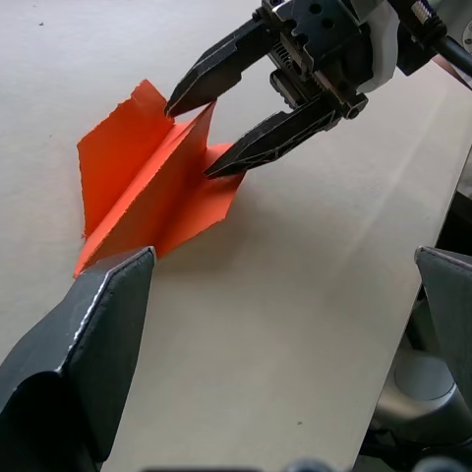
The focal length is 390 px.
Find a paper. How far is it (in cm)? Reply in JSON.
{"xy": [148, 196], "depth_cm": 18.1}
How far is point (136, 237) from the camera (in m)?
0.180
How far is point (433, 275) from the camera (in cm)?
9.4
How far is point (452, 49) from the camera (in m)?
0.170
